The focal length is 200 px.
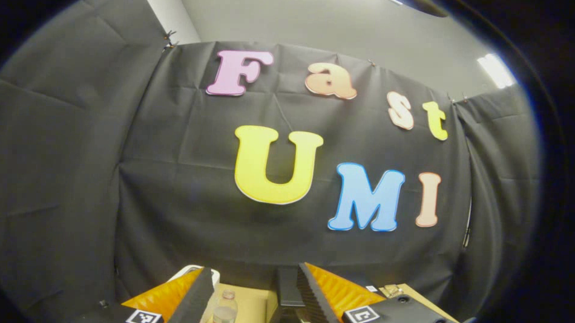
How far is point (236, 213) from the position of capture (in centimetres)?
69.9

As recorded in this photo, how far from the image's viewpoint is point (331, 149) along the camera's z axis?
810 millimetres

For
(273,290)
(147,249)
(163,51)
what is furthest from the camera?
(163,51)

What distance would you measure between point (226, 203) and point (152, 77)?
32.47 inches

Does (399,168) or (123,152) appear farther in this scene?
(399,168)

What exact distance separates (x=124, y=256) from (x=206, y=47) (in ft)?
4.409

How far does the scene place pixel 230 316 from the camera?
1.068ft

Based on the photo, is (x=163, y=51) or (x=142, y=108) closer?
(x=142, y=108)

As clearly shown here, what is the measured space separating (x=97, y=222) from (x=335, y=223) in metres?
0.948

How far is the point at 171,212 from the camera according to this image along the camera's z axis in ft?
2.158

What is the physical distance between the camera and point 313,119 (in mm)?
831

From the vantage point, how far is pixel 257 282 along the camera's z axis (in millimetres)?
678

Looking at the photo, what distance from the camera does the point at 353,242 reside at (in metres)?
0.742

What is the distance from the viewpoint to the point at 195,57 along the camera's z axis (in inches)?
32.64

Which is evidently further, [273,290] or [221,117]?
[221,117]

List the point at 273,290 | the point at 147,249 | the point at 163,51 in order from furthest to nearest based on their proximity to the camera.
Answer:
1. the point at 163,51
2. the point at 147,249
3. the point at 273,290

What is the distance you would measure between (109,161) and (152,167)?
0.637 feet

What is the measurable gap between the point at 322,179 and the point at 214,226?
48.3 centimetres

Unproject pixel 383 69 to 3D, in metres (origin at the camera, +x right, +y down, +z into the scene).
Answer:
(0.618, -0.641, 0.957)

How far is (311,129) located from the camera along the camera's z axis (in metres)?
0.819

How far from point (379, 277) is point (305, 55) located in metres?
1.351

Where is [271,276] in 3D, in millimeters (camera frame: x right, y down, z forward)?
(-45, 551, 685)

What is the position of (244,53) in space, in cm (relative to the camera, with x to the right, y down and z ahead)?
(-19.3, -66.7, 87.3)
